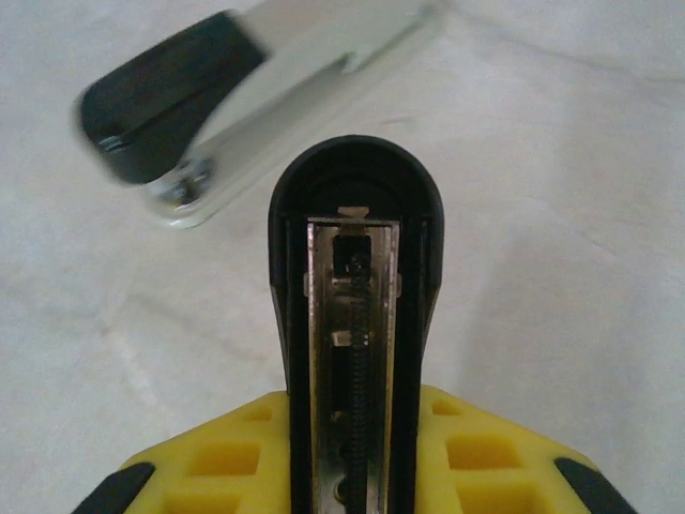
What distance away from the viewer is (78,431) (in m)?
0.167

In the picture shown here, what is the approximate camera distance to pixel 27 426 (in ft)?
0.557

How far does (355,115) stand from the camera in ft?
0.607

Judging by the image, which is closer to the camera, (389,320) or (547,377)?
(389,320)

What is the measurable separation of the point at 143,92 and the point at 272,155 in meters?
0.064

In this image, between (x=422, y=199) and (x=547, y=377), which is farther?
(x=547, y=377)

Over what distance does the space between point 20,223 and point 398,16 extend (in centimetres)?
19.6

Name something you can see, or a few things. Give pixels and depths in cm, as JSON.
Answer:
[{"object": "stapler", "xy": [353, 269], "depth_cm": 6.2}, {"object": "silver bar", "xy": [291, 66], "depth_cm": 14.7}]

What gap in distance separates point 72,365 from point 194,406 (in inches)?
2.23

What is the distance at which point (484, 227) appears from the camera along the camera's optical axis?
167mm

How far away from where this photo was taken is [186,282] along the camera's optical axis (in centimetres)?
17.6

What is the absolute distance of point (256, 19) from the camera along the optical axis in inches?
5.59

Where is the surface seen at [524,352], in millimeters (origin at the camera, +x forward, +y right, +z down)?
(155, 70, 35)

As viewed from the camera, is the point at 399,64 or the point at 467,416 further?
the point at 399,64

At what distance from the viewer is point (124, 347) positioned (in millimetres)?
173

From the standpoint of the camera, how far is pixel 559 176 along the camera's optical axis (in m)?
0.169

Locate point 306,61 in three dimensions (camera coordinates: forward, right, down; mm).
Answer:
(152, -11, -71)

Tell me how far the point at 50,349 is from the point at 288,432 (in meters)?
0.154
